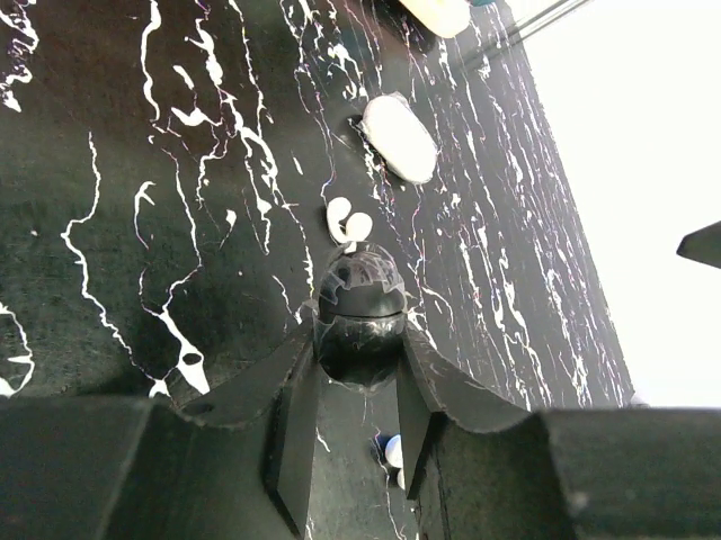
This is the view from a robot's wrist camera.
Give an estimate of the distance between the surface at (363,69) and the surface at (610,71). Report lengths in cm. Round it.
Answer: 65 cm
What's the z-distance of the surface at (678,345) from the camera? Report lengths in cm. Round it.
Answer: 71 cm
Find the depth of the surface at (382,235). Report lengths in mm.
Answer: 283 mm
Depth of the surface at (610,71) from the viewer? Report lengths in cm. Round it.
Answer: 76 cm
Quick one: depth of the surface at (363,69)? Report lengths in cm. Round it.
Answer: 32 cm
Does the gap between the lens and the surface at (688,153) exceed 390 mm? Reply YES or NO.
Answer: YES
